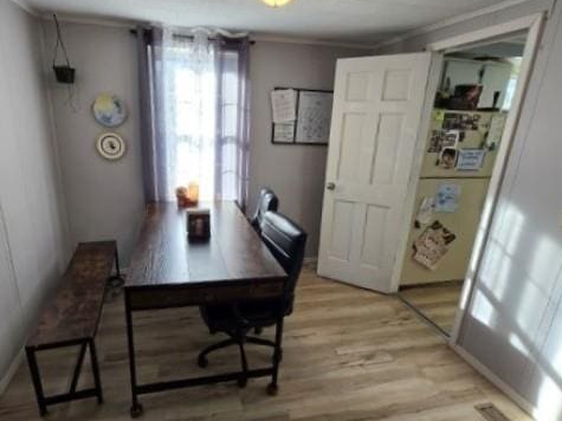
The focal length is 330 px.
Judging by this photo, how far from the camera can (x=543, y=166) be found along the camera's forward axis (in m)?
1.92

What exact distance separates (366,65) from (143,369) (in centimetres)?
279

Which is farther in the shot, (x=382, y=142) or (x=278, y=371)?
(x=382, y=142)

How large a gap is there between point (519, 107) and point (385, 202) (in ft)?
3.70

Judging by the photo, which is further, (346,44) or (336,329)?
(346,44)

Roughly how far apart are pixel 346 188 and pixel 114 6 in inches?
88.9

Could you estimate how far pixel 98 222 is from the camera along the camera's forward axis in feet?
9.52

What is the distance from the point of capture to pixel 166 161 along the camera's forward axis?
287 cm

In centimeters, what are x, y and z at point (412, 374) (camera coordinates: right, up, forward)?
(81, -104, 212)

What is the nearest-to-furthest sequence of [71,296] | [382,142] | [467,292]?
[71,296] → [467,292] → [382,142]

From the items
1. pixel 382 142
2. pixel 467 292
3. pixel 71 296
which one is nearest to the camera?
pixel 71 296

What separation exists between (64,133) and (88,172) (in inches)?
14.1

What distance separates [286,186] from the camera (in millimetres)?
3423

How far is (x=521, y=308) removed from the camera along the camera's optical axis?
2.02 m

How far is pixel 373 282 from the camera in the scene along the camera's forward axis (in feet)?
10.2

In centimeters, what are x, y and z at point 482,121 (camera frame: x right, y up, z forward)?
(165, 73, 302)

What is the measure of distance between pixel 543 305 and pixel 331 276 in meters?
1.67

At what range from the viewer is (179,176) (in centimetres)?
298

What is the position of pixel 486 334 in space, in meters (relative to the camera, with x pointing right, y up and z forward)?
(1.29, -0.79, 2.21)

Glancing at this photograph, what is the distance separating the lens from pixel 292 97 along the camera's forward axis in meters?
3.20

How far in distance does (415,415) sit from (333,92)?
105 inches

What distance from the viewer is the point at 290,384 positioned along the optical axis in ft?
6.30

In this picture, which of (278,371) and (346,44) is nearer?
(278,371)
